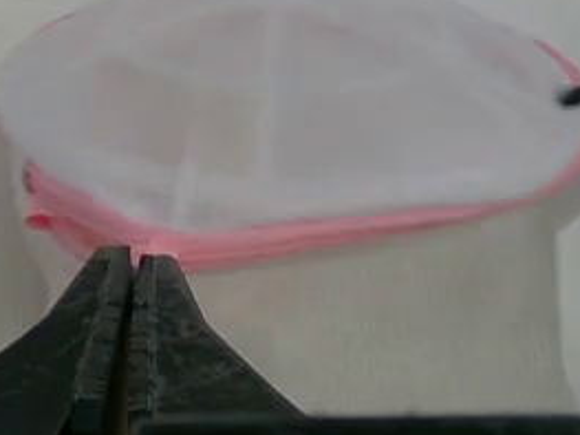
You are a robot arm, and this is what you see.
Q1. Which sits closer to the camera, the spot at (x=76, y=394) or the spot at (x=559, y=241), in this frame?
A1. The spot at (x=76, y=394)

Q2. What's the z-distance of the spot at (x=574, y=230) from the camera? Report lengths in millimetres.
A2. 523 millimetres

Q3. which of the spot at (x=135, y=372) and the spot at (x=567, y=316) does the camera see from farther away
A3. The spot at (x=567, y=316)

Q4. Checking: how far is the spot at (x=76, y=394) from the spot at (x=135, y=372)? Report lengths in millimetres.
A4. 9 millimetres

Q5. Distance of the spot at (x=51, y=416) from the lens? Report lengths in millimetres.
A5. 78 millimetres

